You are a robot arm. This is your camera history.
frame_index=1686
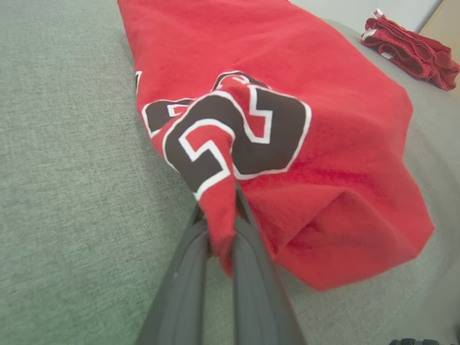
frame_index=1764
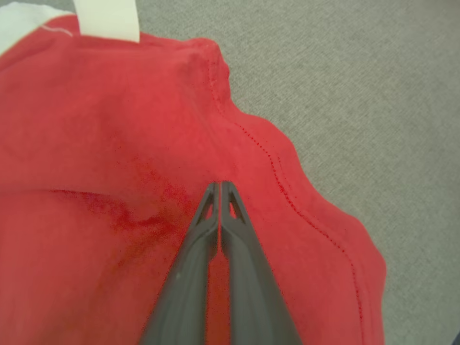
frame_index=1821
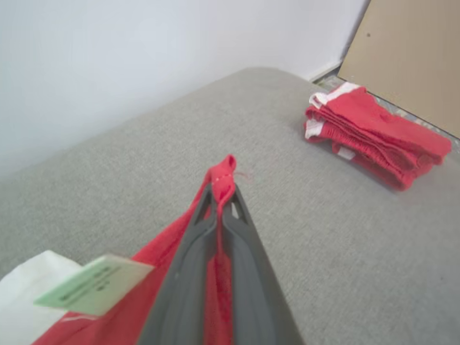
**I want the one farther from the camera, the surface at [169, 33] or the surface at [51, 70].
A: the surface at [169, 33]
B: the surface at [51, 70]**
A

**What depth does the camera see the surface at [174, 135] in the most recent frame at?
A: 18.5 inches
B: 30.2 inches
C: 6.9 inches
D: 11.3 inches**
D

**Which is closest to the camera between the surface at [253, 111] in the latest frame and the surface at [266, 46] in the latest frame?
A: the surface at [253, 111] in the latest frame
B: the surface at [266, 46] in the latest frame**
A

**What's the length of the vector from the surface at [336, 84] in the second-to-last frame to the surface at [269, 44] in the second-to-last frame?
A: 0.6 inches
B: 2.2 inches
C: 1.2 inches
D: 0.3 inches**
B

